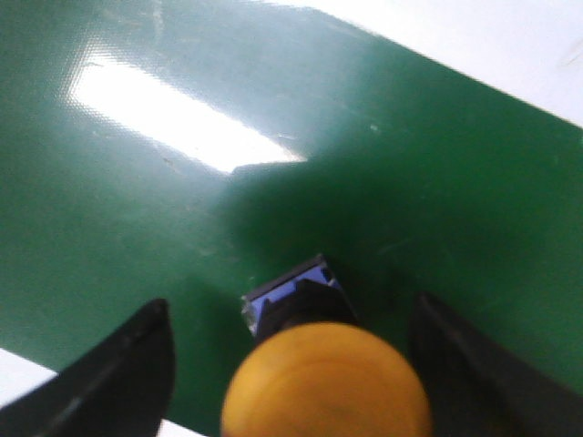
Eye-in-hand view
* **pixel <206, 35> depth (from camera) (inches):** 6
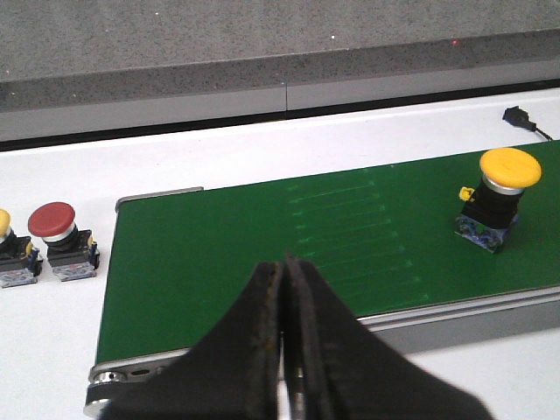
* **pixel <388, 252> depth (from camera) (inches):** 13
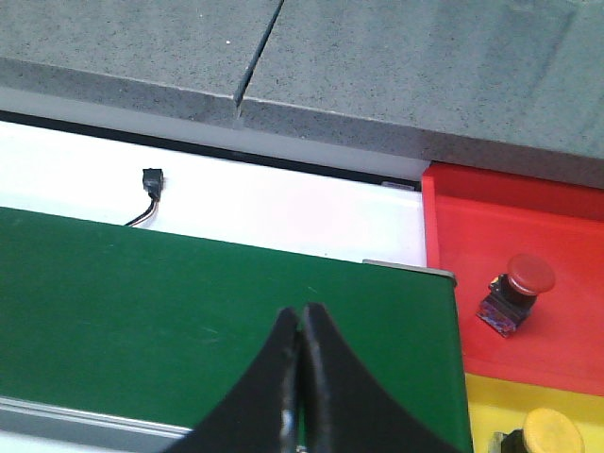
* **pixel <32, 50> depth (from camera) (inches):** 20
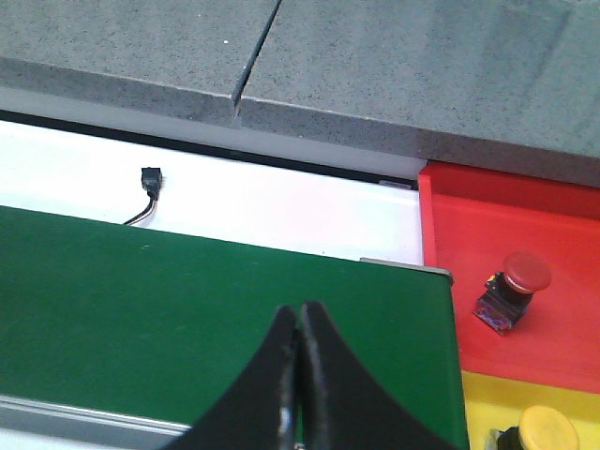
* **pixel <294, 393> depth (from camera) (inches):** 3
